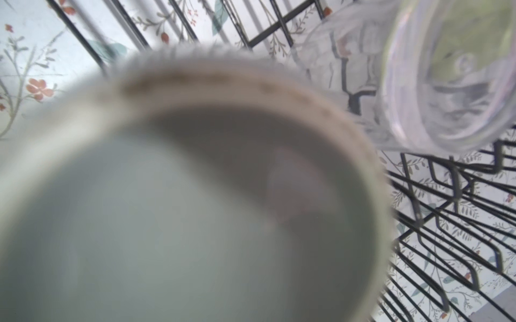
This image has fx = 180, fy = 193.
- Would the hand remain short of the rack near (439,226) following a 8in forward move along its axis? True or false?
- False.
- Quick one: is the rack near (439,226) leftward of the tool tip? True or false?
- False.
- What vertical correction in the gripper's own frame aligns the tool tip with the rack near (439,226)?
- Down 3.6in.
